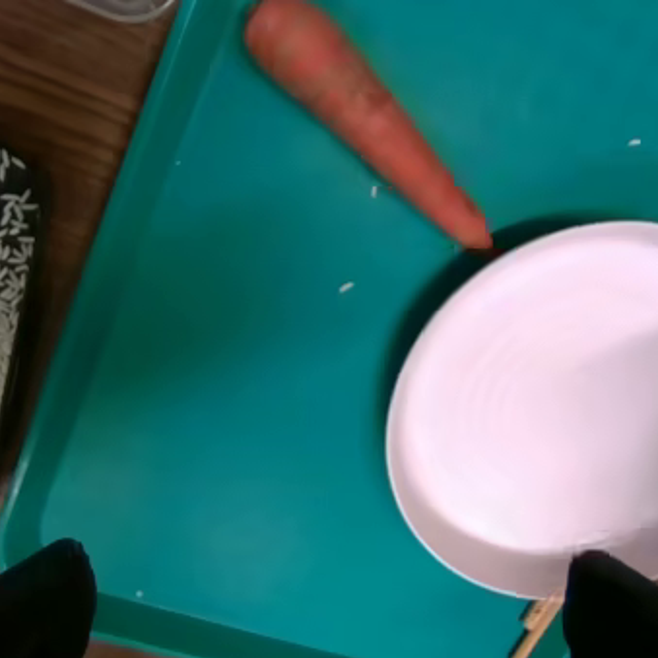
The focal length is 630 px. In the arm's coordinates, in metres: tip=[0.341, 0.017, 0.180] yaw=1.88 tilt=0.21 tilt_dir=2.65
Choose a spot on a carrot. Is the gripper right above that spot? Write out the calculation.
Carrot: at (301, 49)
Going straight down, the gripper lands at: (264, 298)
Gap right in the image ≈ 0.013 m
Gap up in the image ≈ 0.094 m
Image right, in the arm's axes = (cos(yaw), sin(yaw)) = (cos(1.88), sin(1.88)) = (-0.304, 0.953)
Image up, in the arm's axes = (-sin(yaw), cos(yaw)) = (-0.953, -0.304)
Move = gap right × image right + gap up × image up = 0.013 × (-0.304, 0.953) + 0.094 × (-0.953, -0.304) = (-0.094, -0.016) m
New position = tip + move = (0.341, 0.017) + (-0.094, -0.016) = (0.247, 0.001) m
Length of the move = √((-0.094)² + (-0.016)²) = 0.095 m
Lined up (within 0.02 m)? 0.095 ≥ 0.02, so no
